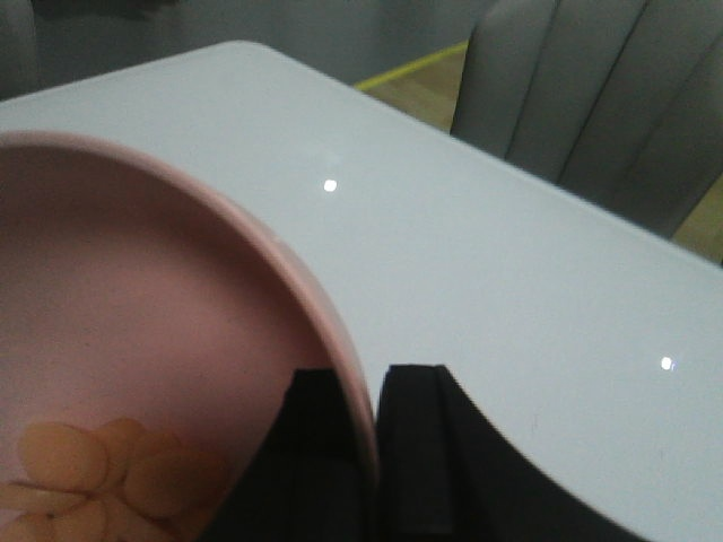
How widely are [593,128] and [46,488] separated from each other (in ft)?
3.28

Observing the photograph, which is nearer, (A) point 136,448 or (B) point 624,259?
(A) point 136,448

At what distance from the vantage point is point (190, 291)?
0.15 meters

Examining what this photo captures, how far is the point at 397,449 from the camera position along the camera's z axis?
9.2 cm

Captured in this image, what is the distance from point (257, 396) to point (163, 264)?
4.4cm

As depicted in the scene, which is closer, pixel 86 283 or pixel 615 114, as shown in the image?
pixel 86 283

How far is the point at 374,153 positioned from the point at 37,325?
19.89 inches

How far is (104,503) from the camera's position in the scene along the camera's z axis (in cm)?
15.4

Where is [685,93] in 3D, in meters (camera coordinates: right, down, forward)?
(0.493, -0.249, 0.847)

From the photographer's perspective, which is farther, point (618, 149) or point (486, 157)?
point (618, 149)

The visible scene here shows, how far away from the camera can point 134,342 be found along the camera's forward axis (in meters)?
0.16

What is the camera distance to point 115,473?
0.16 m

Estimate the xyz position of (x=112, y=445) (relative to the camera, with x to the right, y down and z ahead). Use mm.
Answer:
(-70, 53, 159)

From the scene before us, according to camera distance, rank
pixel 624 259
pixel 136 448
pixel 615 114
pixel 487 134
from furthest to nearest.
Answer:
1. pixel 487 134
2. pixel 615 114
3. pixel 624 259
4. pixel 136 448

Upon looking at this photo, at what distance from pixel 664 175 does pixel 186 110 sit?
71.0 centimetres

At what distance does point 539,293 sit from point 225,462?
14.89 inches

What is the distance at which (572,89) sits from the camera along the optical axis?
0.96m

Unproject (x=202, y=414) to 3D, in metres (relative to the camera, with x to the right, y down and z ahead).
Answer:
(-0.045, 0.045, 0.160)

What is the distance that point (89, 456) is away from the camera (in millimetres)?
155

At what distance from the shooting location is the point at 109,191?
0.424 feet

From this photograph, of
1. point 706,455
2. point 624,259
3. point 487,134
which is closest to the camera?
point 706,455

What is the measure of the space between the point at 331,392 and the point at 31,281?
9.1cm

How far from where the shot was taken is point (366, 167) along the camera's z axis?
23.68 inches
